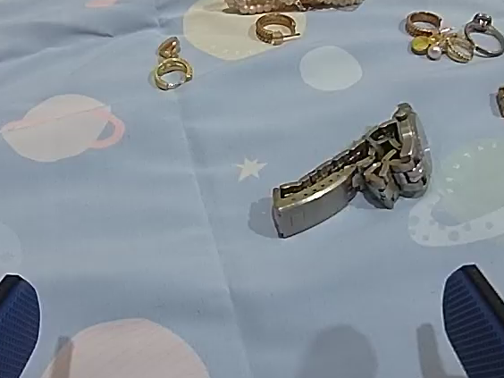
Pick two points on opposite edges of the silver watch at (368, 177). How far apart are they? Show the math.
Real span ~ 5.4 cm
Edges: (279, 237), (424, 140)
Span in the image = sqrt((424 - 279)**2 + (237 - 140)**2) = 174 px
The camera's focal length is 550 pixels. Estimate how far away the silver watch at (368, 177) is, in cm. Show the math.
Depth = focal length * real span / span in the image = 550 * 5.4 / 174 = 17.1 cm
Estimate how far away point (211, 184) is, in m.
0.175
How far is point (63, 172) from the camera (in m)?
0.181
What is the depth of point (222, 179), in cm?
17.6
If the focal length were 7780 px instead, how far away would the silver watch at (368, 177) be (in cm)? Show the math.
Depth = focal length * real span / span in the image = 7780 * 5.4 / 174 = 241.4 cm
